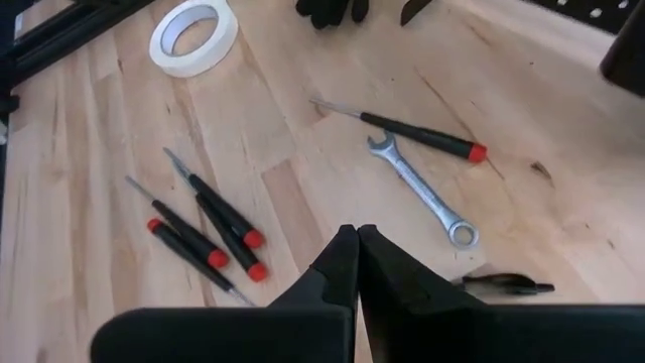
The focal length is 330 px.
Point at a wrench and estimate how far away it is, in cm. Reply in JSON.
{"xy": [384, 150], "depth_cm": 28.3}
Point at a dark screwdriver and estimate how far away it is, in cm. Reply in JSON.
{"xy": [465, 149], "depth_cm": 25.4}
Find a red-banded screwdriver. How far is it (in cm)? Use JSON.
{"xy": [209, 252], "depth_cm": 28.1}
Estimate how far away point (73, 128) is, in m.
0.419
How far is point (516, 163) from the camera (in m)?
0.251
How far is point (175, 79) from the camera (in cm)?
39.9
